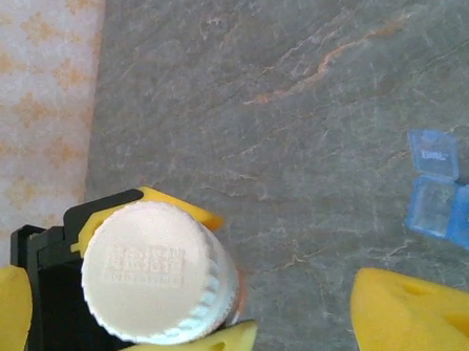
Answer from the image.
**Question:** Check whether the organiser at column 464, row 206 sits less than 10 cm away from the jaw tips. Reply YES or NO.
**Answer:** NO

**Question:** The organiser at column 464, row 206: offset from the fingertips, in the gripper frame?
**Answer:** 17.7 cm to the right; 8.4 cm down; 14.7 cm forward

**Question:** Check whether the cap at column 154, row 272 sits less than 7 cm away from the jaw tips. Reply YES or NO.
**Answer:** YES

